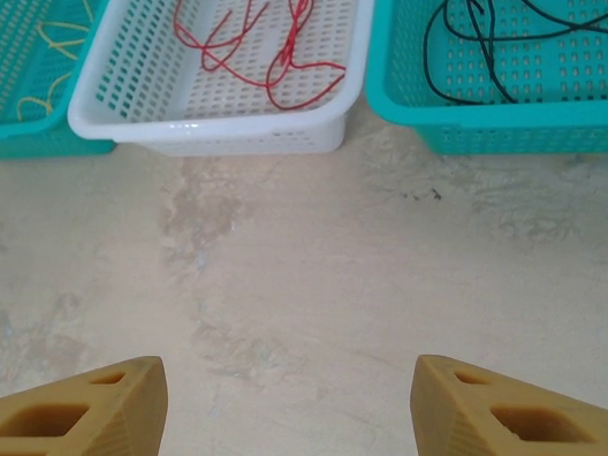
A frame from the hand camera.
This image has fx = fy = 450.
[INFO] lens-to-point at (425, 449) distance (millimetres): 89
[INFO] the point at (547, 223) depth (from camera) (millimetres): 345
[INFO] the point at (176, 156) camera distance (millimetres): 463
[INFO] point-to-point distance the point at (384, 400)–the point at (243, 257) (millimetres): 167
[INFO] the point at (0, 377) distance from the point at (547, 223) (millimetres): 511
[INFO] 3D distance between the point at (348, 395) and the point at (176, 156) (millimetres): 286
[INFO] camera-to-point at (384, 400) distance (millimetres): 331
